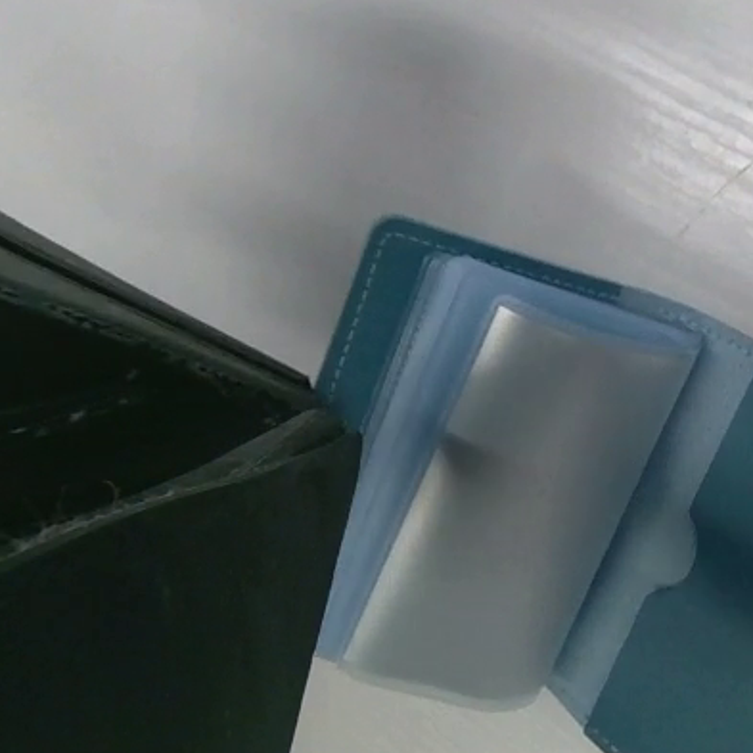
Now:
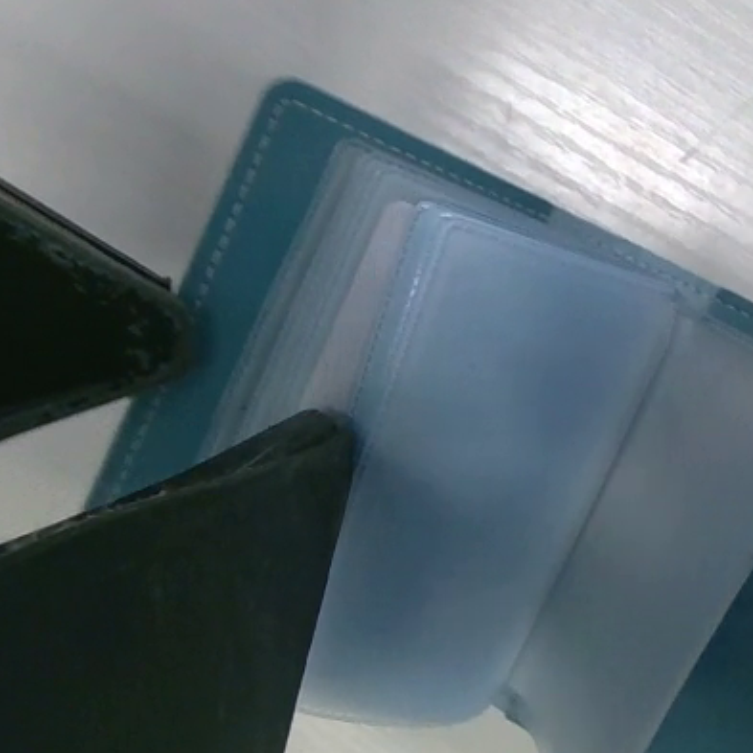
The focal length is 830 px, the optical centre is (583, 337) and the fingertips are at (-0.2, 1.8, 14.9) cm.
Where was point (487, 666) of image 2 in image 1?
[531, 653]
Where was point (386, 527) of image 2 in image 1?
[433, 537]
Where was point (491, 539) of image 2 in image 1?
[526, 540]
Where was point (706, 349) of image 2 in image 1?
[721, 389]
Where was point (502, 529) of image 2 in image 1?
[537, 531]
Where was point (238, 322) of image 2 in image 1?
[359, 411]
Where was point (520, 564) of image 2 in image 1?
[554, 565]
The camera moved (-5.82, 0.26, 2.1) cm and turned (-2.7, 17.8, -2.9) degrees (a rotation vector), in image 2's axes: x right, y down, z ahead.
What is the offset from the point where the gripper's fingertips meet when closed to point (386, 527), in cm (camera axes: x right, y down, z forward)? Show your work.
Match in image 1: (433, 537)
Lens distortion: small
Without the rotation = (433, 537) rotated by (2.7, -17.8, 2.9) degrees = (134, 501)
Parallax in x = 134 - 386 = -252 px
Pixels from centre = 134 - 583 = -449 px
Depth = (focal length * move right - pixels from centre * move ahead) / parallax = (830 * (-5.82) - (-449) * 2.1) / (-252) = (-4830.6 - (-942.9)) / (-252) = -3887.7 / (-252) = 15.4 cm
Right of the camera = (x - centre x) * depth / focal length = (386 - 583) * 15.4 / 830 = -3.7 cm
Down from the camera = (y - centre y) * depth / focal length = (527 - 337) * 15.4 / 830 = 3.5 cm
From the fingertips = (right, down, depth) - fingertips = (-3.7, 3.5, 15.4) - (-0.2, 1.8, 14.9) = (-3.5, 1.7, 0.5) cm
Between the fingers? maybe
